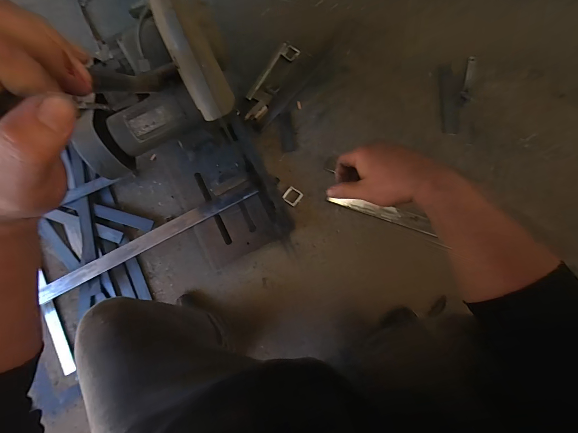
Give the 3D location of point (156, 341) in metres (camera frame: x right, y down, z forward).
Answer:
(-0.200, 0.188, 0.425)

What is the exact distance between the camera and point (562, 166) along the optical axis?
0.754m

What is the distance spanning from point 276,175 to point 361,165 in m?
0.611

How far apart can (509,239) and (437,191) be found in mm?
98

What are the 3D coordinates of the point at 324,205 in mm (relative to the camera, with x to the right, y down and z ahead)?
(116, -37, 930)

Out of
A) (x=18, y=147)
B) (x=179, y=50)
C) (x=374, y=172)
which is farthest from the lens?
(x=179, y=50)

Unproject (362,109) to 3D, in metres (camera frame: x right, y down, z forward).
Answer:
(0.258, -0.376, 0.988)

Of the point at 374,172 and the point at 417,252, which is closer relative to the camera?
the point at 374,172

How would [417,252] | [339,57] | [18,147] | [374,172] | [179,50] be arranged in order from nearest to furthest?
1. [18,147]
2. [374,172]
3. [179,50]
4. [417,252]
5. [339,57]

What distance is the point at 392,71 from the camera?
0.976m

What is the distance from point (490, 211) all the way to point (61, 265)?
46.70 inches

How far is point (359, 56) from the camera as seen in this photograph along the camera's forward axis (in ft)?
3.349

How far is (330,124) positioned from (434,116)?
0.327 meters

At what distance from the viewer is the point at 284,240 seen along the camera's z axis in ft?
2.922

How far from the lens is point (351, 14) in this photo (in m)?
1.022

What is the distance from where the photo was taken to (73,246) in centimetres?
94.1

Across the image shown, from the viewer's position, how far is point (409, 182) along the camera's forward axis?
13.12 inches

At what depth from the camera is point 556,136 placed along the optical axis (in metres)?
0.847

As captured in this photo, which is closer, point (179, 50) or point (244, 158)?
point (179, 50)

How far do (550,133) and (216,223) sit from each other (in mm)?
1076

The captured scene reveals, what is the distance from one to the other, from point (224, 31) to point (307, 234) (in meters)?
0.848

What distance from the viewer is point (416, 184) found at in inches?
13.01

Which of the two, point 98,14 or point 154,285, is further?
point 98,14
